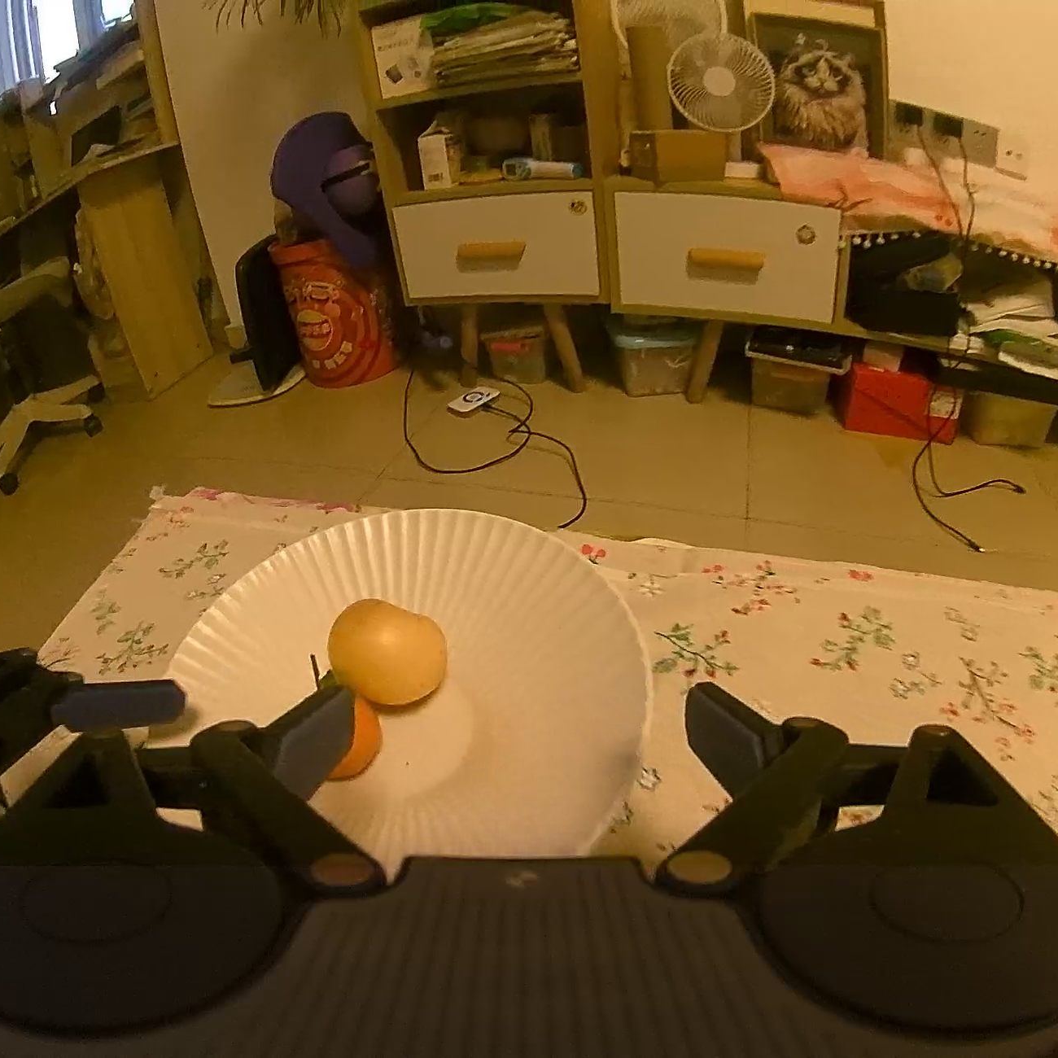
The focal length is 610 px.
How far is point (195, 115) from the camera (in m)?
1.128
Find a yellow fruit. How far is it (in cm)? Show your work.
Position in the image: (386, 652)
Endpoints: (329, 635), (443, 676)
Apparent span = √((443 - 329)² + (676 - 635)²) = 121 px
True span ≈ 5.1 cm
Distance from the camera = focal length · true span / apparent span = 610 · 5.1 / 121 = 25.7 cm
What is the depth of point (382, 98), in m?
0.827
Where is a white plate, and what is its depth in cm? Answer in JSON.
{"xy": [522, 754], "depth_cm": 23.0}
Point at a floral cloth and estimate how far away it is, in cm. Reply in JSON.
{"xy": [1028, 699], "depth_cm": 21.5}
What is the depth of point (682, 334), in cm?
100.6
